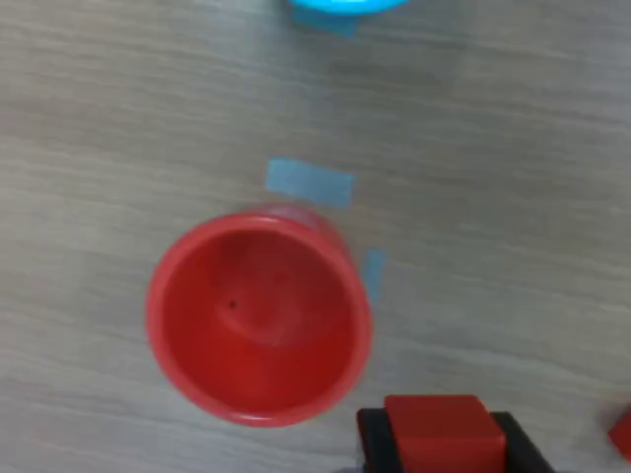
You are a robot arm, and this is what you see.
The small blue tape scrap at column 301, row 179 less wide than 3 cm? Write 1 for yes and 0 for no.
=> 1
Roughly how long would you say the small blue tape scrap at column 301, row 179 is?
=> roughly 4.5 cm
